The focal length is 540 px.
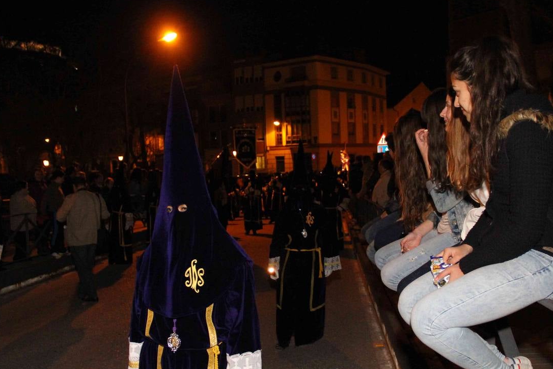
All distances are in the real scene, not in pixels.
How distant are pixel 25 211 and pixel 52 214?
0.94 meters

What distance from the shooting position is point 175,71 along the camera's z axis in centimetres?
341

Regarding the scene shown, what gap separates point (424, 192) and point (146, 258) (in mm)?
2202

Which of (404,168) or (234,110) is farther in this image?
(234,110)

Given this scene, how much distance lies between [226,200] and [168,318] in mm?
16620

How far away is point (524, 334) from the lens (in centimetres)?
548

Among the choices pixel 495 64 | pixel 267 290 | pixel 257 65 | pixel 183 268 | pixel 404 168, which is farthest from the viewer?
pixel 257 65

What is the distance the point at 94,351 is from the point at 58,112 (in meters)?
29.6

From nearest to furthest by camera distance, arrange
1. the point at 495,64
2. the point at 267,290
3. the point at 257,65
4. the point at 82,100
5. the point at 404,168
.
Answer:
the point at 495,64 → the point at 404,168 → the point at 267,290 → the point at 82,100 → the point at 257,65

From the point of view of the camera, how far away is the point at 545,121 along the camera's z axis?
2322 mm

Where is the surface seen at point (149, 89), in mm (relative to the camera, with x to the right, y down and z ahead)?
(-14044, -10513, 59653)

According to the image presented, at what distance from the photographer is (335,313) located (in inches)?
329

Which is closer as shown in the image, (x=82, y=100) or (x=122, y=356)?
(x=122, y=356)

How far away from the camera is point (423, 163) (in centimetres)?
428

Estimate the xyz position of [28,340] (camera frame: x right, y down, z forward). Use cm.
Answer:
(-336, 212, 737)

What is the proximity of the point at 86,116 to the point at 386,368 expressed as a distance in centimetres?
3390

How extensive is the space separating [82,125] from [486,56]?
36.4 metres

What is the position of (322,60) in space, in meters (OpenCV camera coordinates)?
(5.54, -14.99, 64.93)

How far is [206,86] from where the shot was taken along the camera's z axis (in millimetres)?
74101

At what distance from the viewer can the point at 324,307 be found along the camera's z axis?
704 centimetres

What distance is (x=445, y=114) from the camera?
3.11 metres

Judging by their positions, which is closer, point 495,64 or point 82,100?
point 495,64

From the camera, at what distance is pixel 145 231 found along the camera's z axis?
711 inches
